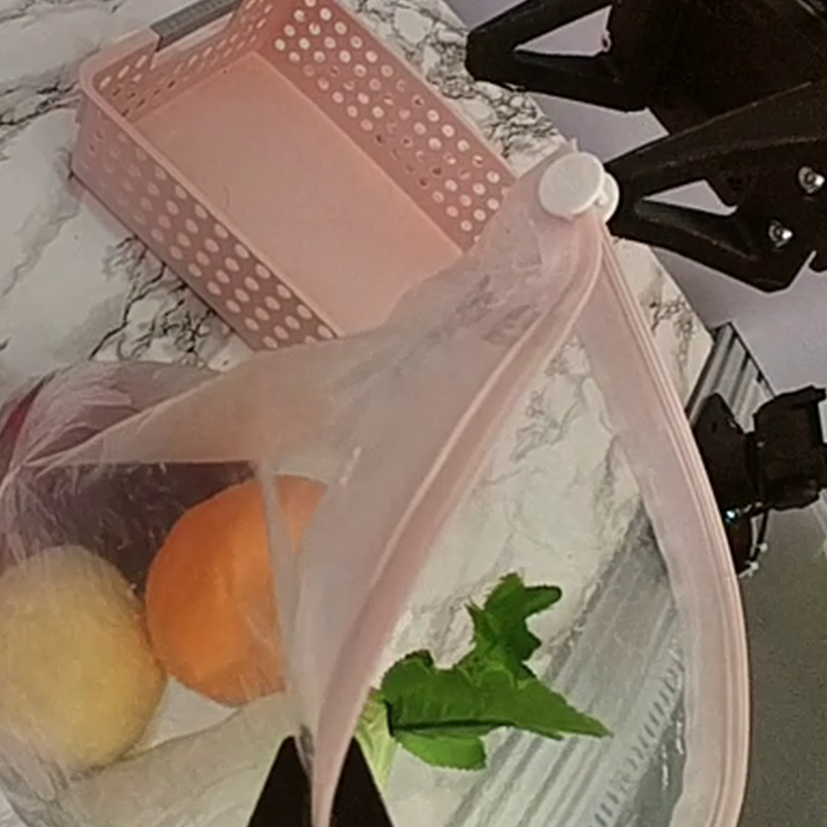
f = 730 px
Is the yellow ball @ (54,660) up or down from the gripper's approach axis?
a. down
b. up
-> a. down
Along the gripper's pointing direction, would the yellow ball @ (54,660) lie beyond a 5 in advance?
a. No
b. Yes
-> a. No
